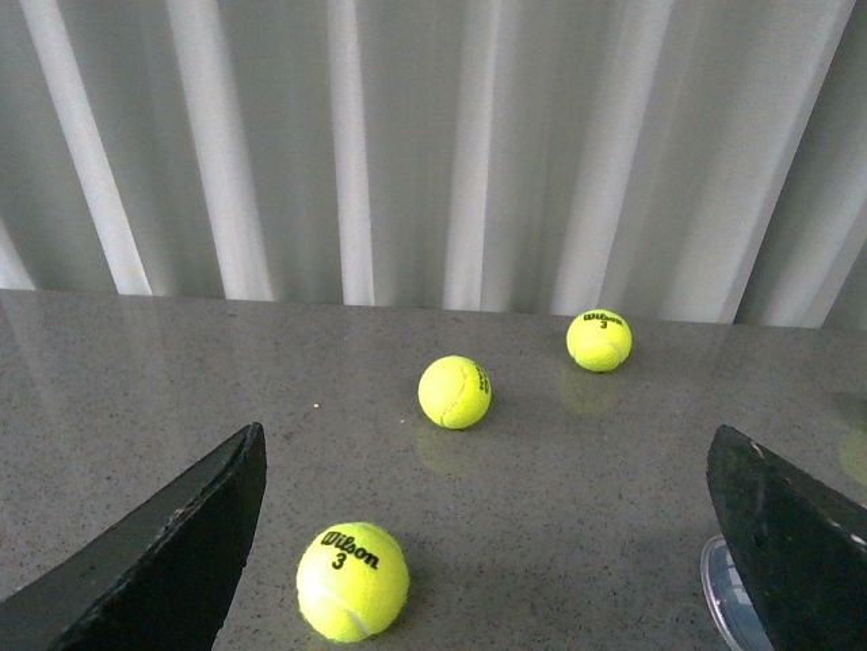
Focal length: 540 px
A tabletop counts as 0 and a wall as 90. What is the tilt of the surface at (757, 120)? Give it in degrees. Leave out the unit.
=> 86
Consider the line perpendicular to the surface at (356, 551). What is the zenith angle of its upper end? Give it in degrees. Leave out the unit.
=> 10
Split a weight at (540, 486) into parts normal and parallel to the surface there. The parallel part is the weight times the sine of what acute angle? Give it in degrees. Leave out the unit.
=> 0
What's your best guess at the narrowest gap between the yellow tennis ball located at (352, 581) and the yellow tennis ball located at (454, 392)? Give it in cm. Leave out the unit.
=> 15.9
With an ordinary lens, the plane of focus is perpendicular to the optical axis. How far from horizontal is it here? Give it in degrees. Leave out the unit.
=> 60
